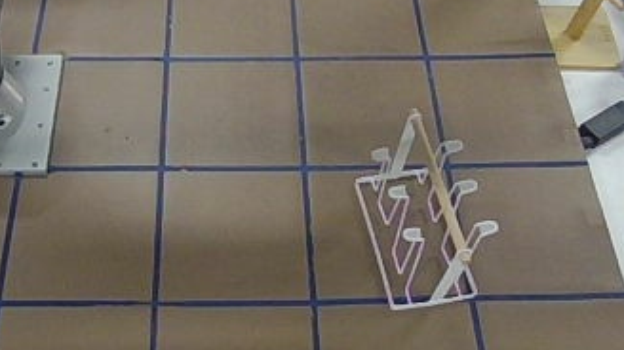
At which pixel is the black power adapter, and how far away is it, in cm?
(605, 124), 128.4 cm
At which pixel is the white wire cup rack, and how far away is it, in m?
(411, 200), 1.145 m
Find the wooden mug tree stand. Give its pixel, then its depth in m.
(585, 33), 1.391 m
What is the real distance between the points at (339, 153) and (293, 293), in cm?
27.1
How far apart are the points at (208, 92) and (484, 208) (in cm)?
51.5
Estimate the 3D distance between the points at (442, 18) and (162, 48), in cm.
54.1
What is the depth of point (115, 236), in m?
1.119
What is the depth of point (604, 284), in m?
1.067
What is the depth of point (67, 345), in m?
1.034
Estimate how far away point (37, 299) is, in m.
1.067
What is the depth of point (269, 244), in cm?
111.2
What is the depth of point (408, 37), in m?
1.318
